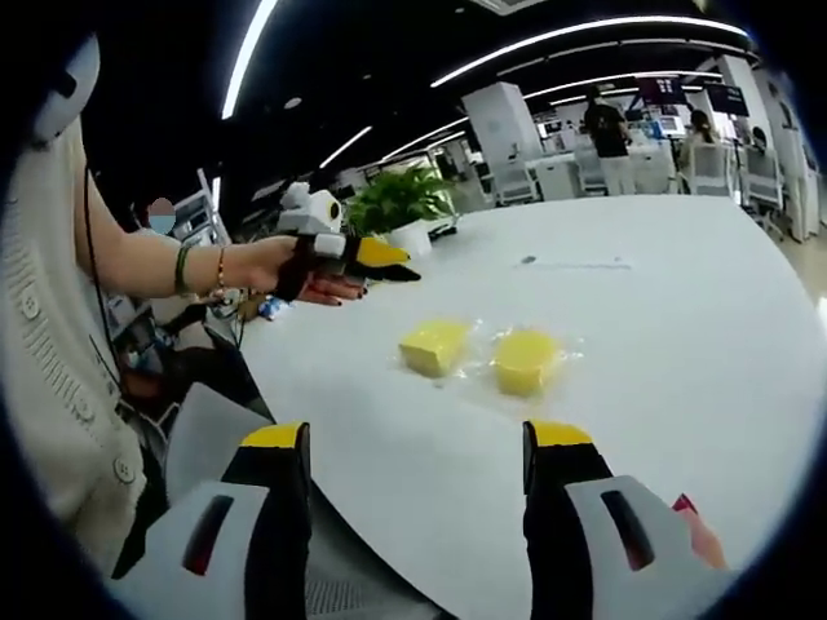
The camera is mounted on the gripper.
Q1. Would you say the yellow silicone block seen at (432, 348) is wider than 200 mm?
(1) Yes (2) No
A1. 2

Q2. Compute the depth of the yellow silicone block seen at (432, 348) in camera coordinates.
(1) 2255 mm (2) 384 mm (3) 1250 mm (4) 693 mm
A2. 2

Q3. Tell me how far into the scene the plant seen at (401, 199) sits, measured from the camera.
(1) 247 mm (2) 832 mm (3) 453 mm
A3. 2

